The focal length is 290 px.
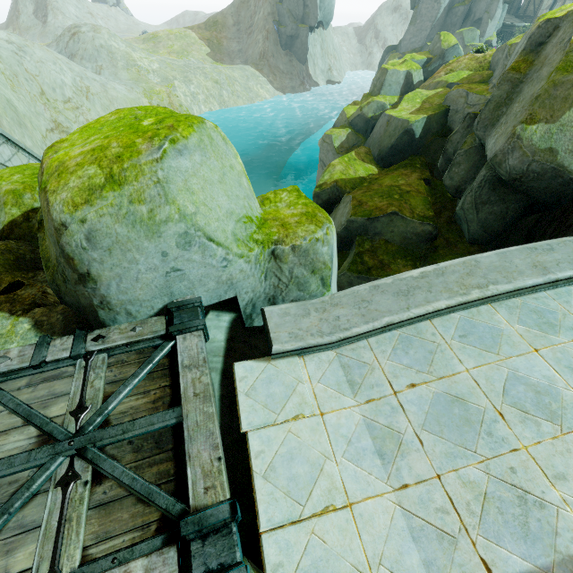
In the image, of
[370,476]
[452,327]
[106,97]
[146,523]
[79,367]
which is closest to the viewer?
[146,523]

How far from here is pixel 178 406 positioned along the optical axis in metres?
3.10

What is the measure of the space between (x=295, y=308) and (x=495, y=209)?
9.41 metres

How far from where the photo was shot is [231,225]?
424 cm

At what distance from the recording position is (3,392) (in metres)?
3.13

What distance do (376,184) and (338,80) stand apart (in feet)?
178

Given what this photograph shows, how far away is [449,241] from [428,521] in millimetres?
11541

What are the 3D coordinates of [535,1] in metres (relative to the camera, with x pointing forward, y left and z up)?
(42.66, -37.12, 42.46)

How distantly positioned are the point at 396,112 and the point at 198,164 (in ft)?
61.1

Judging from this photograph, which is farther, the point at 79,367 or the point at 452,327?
the point at 452,327

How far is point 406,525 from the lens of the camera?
2.58 meters

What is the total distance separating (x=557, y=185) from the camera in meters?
7.56

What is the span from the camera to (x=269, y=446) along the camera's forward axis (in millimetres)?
2924

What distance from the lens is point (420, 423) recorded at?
3.10 metres

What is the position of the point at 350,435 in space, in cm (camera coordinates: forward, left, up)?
(311, -69, -162)

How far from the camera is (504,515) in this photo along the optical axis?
8.22 ft

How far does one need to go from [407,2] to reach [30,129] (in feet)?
281

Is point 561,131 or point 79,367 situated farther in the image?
point 561,131

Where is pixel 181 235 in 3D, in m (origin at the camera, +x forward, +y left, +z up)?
(3.62, 1.33, 0.65)

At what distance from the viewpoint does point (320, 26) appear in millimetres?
51781

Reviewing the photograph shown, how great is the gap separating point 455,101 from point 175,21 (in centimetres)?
9768

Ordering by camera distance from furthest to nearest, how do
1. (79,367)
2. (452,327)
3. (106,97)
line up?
(106,97) → (452,327) → (79,367)

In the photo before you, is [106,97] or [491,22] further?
[491,22]
